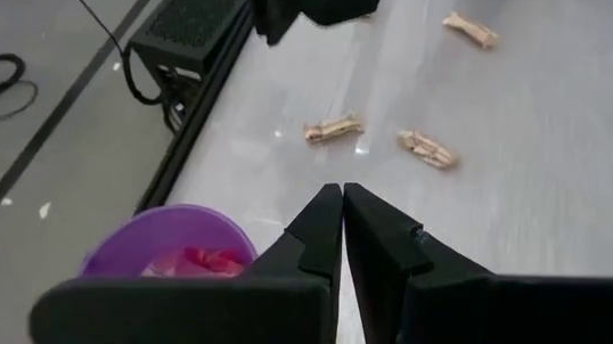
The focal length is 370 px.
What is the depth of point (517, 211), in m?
0.396
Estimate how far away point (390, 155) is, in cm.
44.4
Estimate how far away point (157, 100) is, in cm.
149.5
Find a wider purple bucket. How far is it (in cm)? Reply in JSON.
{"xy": [180, 226], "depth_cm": 32.4}
